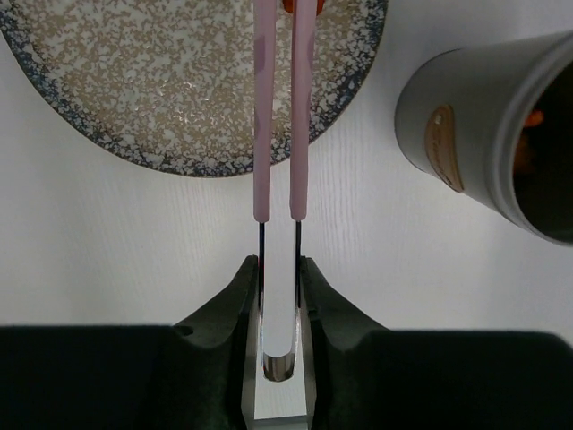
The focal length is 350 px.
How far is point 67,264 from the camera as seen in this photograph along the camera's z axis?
33.2cm

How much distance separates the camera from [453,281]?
360 mm

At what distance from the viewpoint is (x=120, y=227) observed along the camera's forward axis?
0.321 metres

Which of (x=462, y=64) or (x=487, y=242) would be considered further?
(x=487, y=242)

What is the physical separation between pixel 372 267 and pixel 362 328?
0.285 metres

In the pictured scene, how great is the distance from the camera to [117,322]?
1.189ft

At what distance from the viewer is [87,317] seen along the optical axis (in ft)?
1.166

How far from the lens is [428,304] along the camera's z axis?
36.9cm

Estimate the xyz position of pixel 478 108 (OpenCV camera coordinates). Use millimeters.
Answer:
(99, -57, 180)

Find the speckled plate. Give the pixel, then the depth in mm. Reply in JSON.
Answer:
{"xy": [134, 81], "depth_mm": 269}

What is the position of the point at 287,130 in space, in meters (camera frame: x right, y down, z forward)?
(0.000, -0.072, 0.285)

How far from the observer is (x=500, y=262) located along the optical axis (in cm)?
35.5

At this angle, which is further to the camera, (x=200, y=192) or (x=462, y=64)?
(x=200, y=192)

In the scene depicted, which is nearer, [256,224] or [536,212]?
[536,212]

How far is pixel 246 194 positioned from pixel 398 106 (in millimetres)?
150

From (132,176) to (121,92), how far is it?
70 mm

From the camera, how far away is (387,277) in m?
0.354

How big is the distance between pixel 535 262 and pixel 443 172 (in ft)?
0.706
